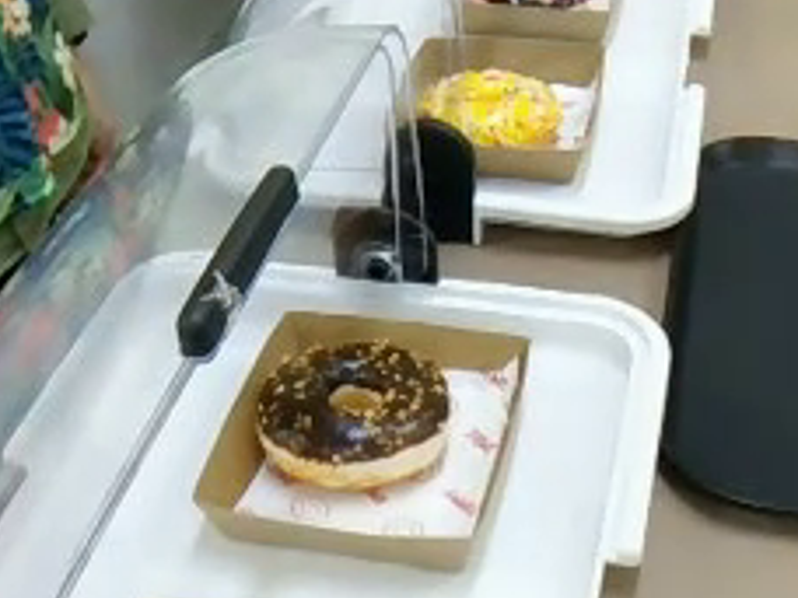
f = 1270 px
### How much distance lies between the shallow brown holder at (456, 347) and the chocolate donut at (355, 414), point to point, in centimeters? Digits only.
7.7

### Quick one: is the chocolate donut at (355, 414) under 4 cm wide? Write 1 for yes and 0 for no.
0

